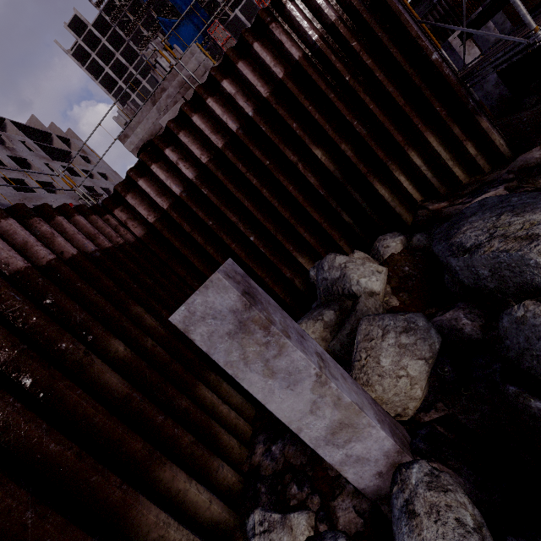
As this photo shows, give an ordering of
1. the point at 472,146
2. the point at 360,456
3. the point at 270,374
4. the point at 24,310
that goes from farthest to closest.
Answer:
the point at 472,146 > the point at 24,310 > the point at 360,456 > the point at 270,374

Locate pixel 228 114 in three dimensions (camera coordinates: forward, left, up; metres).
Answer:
(6.22, 0.96, 3.59)

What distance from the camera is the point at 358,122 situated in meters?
6.12

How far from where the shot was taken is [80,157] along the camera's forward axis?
46.8 metres

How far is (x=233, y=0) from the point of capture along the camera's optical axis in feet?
194

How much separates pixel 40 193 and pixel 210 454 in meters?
39.6

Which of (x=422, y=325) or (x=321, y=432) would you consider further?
(x=422, y=325)

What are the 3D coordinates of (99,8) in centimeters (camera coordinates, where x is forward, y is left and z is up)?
(6012, 3805, 5834)

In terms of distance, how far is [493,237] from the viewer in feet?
11.7

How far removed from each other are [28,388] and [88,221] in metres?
4.15

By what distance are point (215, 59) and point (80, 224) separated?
67841mm

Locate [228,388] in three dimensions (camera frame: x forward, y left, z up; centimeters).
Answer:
(534, 83, -233)

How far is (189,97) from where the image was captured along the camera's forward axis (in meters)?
6.69

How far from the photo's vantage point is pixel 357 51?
19.0ft

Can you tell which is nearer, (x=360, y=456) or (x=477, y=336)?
(x=360, y=456)

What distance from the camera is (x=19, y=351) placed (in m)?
3.01

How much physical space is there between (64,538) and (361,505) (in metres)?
2.66

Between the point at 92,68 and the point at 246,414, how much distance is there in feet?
293

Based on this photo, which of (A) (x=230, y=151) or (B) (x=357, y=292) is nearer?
(B) (x=357, y=292)

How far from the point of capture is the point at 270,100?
6.06 metres

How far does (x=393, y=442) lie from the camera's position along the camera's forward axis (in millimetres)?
2510

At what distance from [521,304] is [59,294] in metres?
6.02

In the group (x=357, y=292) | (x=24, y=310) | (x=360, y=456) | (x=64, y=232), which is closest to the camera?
(x=360, y=456)
